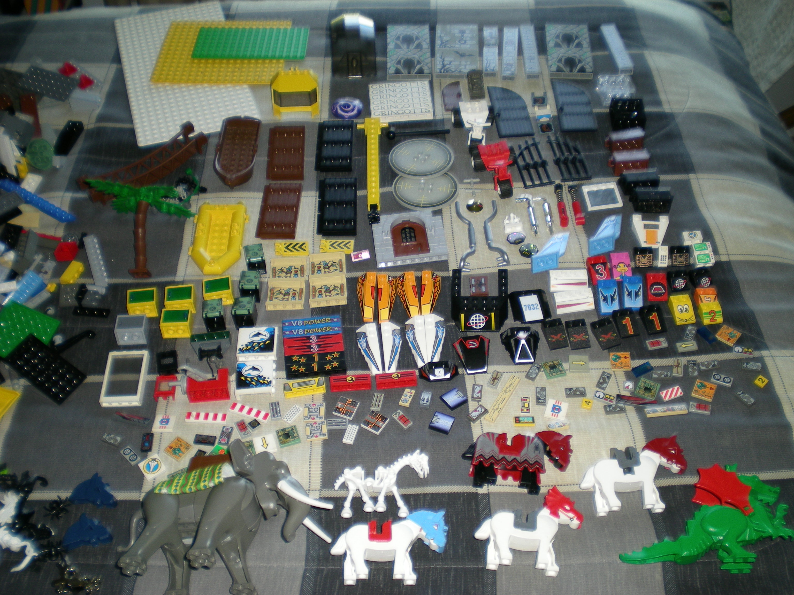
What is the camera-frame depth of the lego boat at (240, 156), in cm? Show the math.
Opposite edges: (244, 116), (230, 188)
True span across the line of sight ≈ 7.3 cm
Apparent span = √((244 − 230)² + (188 − 116)²) = 73 px
Focal length ≈ 870 px
Distance from the camera = focal length × true span / apparent span = 870 × 7.3 / 73 = 87.0 cm
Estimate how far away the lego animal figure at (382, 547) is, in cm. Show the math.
Opposite edges: (330, 552), (447, 528)
True span across the line of sight ≈ 8.2 cm
Apparent span = √((447 − 330)² + (552 − 528)²) = 119 px
Distance from the camera = focal length × true span / apparent span = 870 × 8.2 / 119 = 59.9 cm
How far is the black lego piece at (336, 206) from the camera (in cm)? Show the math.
Opposite edges: (336, 178), (336, 235)
True span across the line of sight ≈ 5.5 cm
Apparent span = 235 − 178 = 57 px
Distance from the camera = focal length × true span / apparent span = 870 × 5.5 / 57 = 83.9 cm
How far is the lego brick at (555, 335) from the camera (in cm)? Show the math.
Opposite edges: (550, 319), (558, 348)
True span across the line of sight ≈ 2.6 cm
Apparent span = √((558 − 550)² + (348 − 319)²) = 30 px
Distance from the camera = focal length × true span / apparent span = 870 × 2.6 / 30 = 75.4 cm
